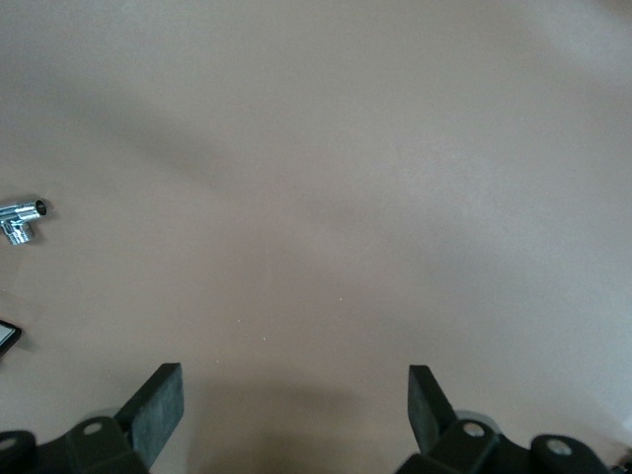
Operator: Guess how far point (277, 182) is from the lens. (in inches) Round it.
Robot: It's 15 inches away.
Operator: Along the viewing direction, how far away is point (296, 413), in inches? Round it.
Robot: 18 inches from the camera.
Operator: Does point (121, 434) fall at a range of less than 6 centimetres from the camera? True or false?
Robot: false
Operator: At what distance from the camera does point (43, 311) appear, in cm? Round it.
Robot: I'd say 39 centimetres.
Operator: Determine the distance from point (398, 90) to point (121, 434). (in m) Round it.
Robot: About 0.34 metres apart.
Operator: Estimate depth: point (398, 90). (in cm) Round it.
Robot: About 35 centimetres.
